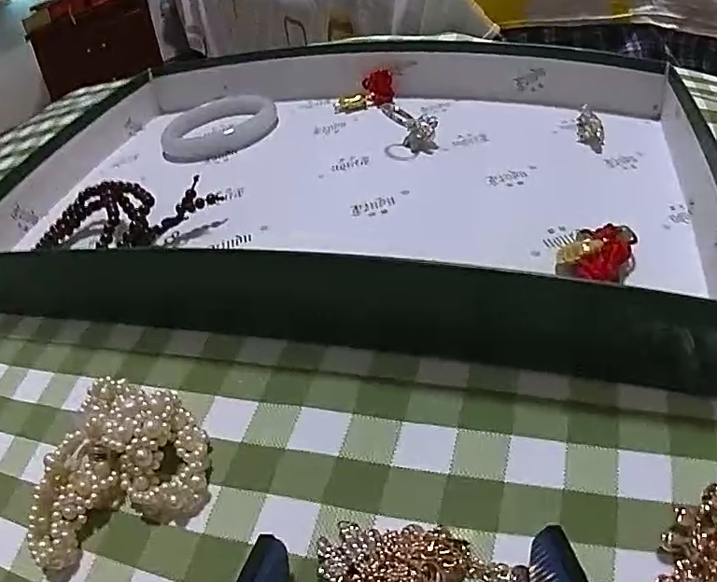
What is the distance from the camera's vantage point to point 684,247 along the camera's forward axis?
7.52 inches

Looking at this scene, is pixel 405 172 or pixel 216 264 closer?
pixel 216 264

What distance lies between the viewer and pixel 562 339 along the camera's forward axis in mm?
144

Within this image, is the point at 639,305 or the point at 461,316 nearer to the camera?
the point at 639,305

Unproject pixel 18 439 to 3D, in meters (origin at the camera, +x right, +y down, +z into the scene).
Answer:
(-0.116, 0.044, 0.165)

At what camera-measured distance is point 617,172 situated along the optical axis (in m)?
0.237

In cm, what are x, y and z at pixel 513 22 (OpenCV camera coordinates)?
(14.0, -26.6, 49.7)

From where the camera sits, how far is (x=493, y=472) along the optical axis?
5.23 inches

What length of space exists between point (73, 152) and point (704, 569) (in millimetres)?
353

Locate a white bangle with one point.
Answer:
(218, 126)

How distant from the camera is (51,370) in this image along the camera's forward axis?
0.188m

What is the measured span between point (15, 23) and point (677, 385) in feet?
8.451

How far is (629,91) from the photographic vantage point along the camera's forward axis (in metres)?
0.278

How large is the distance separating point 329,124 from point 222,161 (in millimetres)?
60

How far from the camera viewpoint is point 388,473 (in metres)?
0.137

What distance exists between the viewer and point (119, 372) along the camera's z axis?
18.1cm

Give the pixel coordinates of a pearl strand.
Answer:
[120,463]

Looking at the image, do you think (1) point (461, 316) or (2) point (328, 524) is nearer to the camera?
(2) point (328, 524)

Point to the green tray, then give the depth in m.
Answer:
(350, 318), 0.164 m

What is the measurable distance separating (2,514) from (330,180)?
7.36 inches
